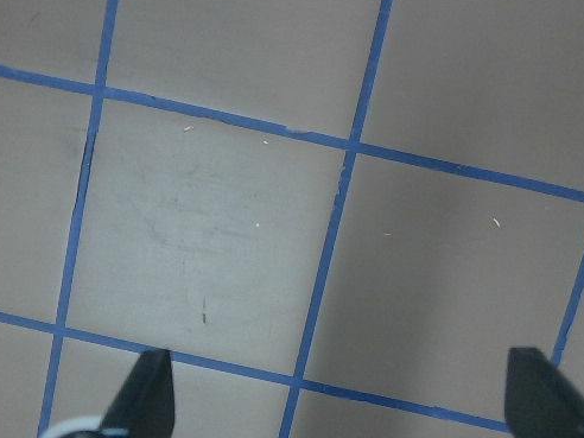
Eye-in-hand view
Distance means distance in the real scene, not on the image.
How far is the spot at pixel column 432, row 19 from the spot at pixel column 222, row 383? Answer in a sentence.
The vector from the spot at pixel column 432, row 19 to the spot at pixel column 222, row 383 has a length of 0.398 m.

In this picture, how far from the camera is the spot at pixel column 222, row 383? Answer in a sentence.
The spot at pixel column 222, row 383 lies at roughly 0.553 m from the camera.

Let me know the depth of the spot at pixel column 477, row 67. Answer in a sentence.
The camera sees the spot at pixel column 477, row 67 at a depth of 0.501 m.

